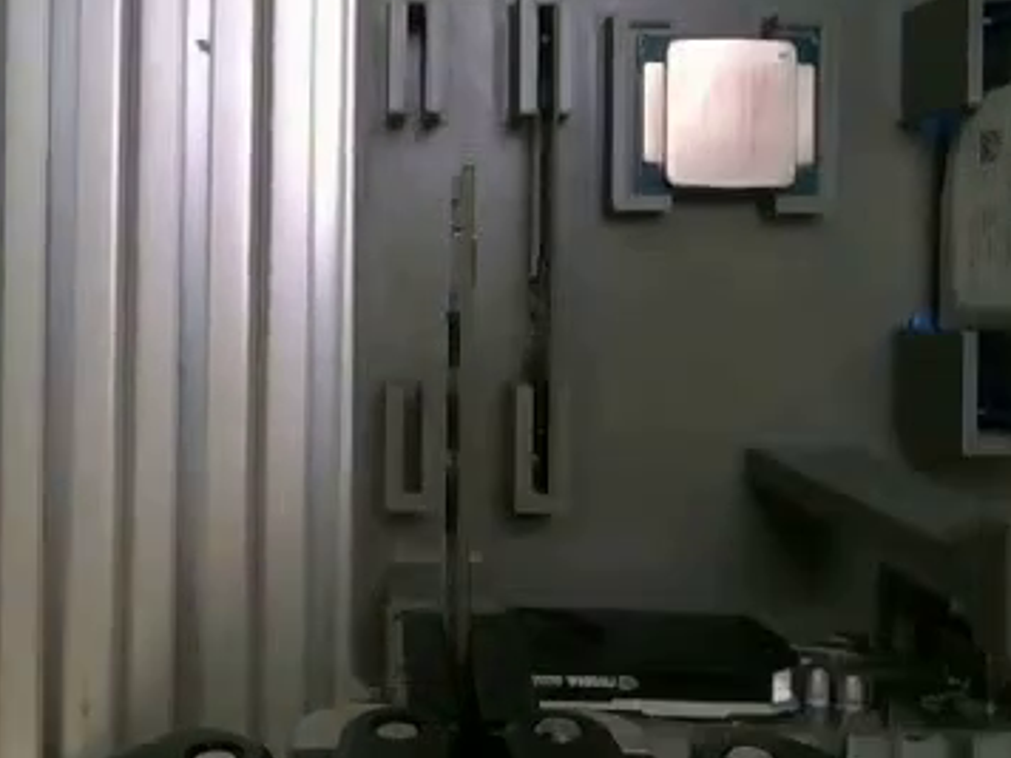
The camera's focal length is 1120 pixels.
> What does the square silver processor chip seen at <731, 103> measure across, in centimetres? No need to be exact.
Close to 5 centimetres.
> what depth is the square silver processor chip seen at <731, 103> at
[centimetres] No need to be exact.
The depth is 31 centimetres.
